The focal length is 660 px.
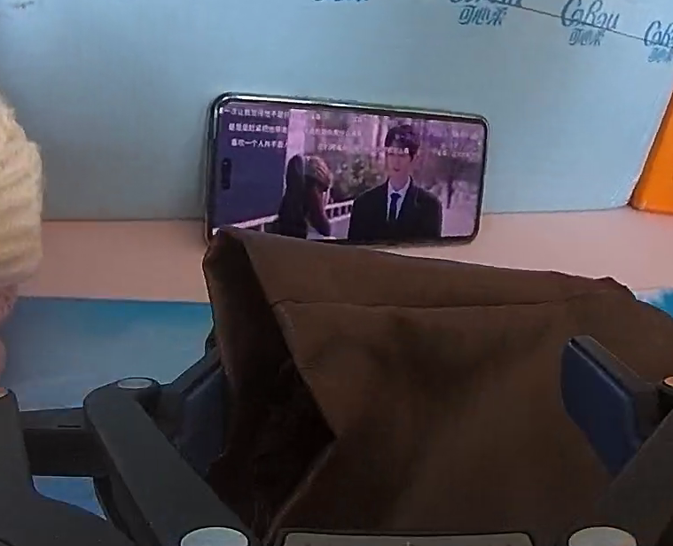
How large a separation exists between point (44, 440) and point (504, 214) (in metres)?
0.389

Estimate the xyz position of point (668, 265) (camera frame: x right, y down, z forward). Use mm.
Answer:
(231, -1, 423)

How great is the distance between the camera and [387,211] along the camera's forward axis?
35.6 centimetres

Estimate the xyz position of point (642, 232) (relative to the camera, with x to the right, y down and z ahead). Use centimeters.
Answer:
(23.4, -2.7, 47.0)

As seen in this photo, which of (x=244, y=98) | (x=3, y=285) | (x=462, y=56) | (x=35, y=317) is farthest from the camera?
(x=462, y=56)

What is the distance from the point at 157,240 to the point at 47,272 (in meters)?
0.061

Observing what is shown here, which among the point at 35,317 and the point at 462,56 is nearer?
the point at 35,317

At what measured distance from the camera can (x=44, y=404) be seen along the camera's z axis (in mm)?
207

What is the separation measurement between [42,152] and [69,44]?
0.173 feet

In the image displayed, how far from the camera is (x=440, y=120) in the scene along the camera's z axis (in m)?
0.357

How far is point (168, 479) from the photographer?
3.05 inches

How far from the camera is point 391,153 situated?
13.69 inches

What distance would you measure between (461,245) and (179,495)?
0.327 meters

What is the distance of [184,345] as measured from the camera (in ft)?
0.834

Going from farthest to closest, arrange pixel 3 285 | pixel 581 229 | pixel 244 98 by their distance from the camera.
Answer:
pixel 581 229 → pixel 244 98 → pixel 3 285

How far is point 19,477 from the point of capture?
75 millimetres

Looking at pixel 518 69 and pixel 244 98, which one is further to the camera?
pixel 518 69

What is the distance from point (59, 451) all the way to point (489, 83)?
13.23 inches

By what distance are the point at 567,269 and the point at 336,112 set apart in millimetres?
172

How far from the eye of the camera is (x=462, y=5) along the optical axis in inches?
13.10

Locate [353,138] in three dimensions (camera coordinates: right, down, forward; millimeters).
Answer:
(8, -69, 336)

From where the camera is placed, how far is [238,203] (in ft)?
1.047
